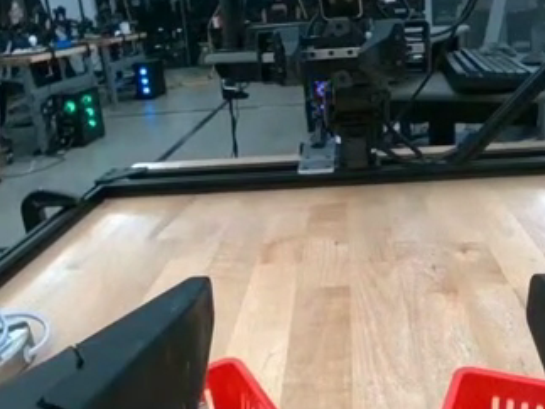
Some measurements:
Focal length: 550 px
1. hey which is further back, the spot at x=309, y=381 or the spot at x=21, y=396
Reply in plain English.
It would be the spot at x=309, y=381.
2. Is the spot at x=400, y=264 more than 20 centimeters from where the picture was taken?
yes
3. The spot at x=319, y=217 is how far from the camera? Reply in plain English.
Somewhere near 65.2 centimeters.
4. What is the Euclidean distance between the spot at x=319, y=217 and the spot at x=377, y=303? Reply in plain English.
About 20.9 centimeters.
5. Where along the depth axis is the spot at x=9, y=320, counting from the camera? Reply in plain English.
About 45.6 centimeters from the camera.
